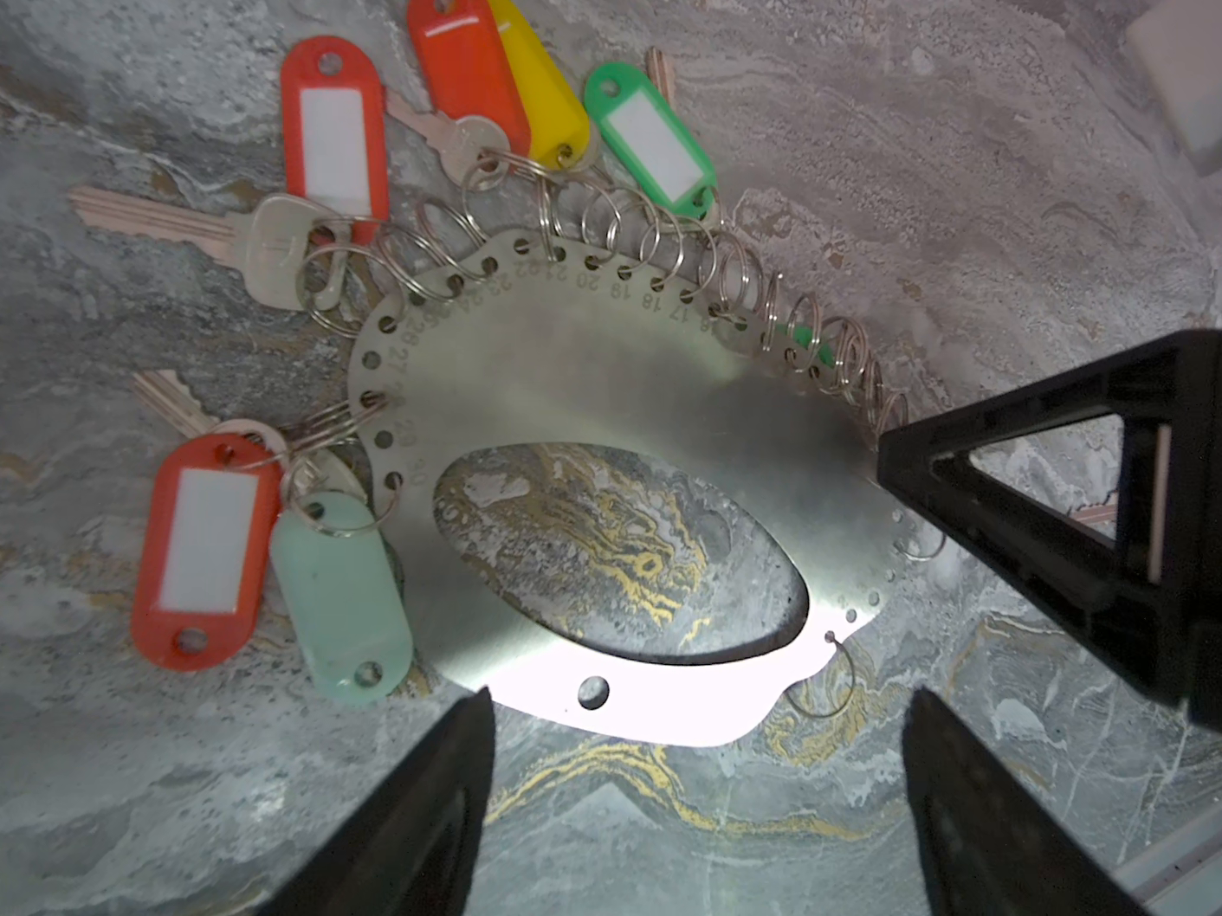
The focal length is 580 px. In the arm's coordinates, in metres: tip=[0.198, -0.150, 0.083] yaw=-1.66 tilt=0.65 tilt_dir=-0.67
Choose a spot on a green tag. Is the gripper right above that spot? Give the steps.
Green tag: at (638, 124)
Spot straight below the gripper: (587, 601)
Error right in the image ≈ 0.013 m
Error up in the image ≈ 0.131 m
Image right, in the arm's axes = (cos(yaw), sin(yaw)) = (cos(-1.66), sin(-1.66)) = (-0.089, -0.996)
Image up, in the arm's axes = (-sin(yaw), cos(yaw)) = (0.996, -0.089)
Move = error right × image right + error up × image up = 0.013 × (-0.089, -0.996) + 0.131 × (0.996, -0.089) = (0.129, -0.025) m
Target = tip + move = (0.198, -0.150) + (0.129, -0.025) = (0.327, -0.175) m
Distance to move = √(0.129² + (-0.025)²) = 0.131 m
Lined up (within 0.02 m)? 0.131 ≥ 0.02, so no
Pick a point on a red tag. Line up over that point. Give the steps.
Red tag: at (211, 499)
Spot straight below the gripper: (587, 601)
Error right in the image ≈ -0.085 m
Error up in the image ≈ 0.031 m
Image right, in the arm's axes = (cos(yaw), sin(yaw)) = (cos(-1.66), sin(-1.66)) = (-0.089, -0.996)
Image up, in the arm's axes = (-sin(yaw), cos(yaw)) = (0.996, -0.089)
Move = error right × image right + error up × image up = -0.085 × (-0.089, -0.996) + 0.031 × (0.996, -0.089) = (0.038, 0.082) m
Target = tip + move = (0.198, -0.150) + (0.038, 0.082) = (0.236, -0.068) m
Distance to move = √(0.038² + 0.082²) = 0.090 m
Lined up before moving (within 0.02 m)? 0.090 ≥ 0.02, so no
